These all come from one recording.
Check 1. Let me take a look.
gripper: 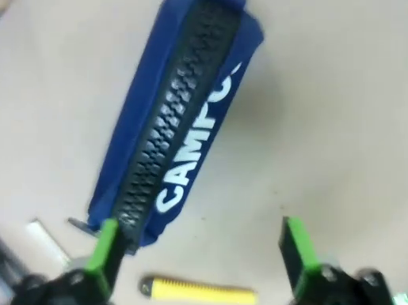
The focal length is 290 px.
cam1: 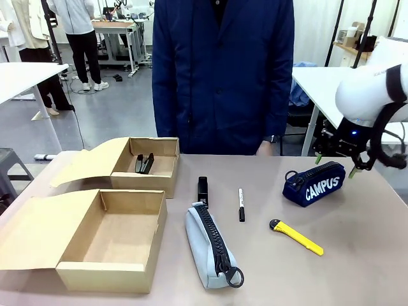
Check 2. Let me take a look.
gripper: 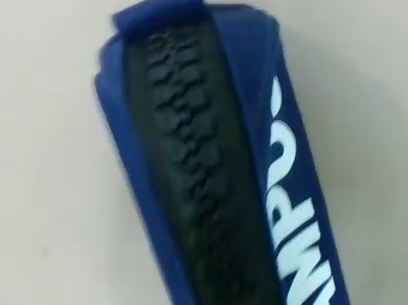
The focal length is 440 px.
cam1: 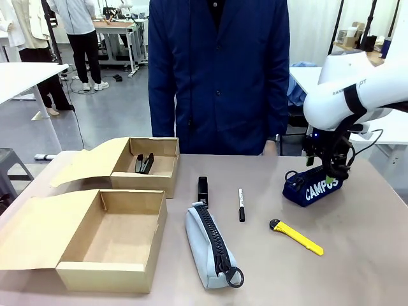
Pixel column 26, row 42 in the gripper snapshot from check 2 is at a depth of 218 mm.
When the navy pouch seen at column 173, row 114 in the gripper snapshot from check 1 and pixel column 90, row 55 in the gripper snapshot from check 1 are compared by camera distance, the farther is pixel column 90, row 55 in the gripper snapshot from check 1.
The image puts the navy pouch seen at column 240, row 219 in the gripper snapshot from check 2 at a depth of 117 mm.
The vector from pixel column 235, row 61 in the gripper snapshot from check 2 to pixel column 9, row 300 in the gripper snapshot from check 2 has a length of 215 mm.
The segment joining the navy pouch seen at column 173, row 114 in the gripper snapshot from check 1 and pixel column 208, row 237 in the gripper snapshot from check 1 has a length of 182 mm.
